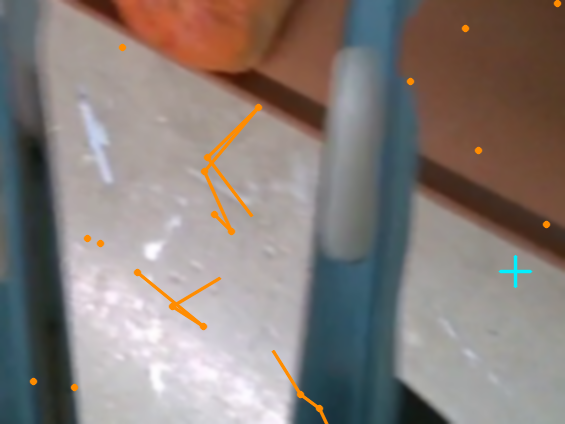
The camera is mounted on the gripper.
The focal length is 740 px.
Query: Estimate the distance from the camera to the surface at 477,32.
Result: 0.215m
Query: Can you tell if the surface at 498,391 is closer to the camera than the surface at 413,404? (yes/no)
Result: no
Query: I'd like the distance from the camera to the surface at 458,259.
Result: 0.223m
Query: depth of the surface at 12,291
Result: 0.084m
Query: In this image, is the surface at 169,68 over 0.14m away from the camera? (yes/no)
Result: yes
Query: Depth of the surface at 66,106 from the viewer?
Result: 0.260m
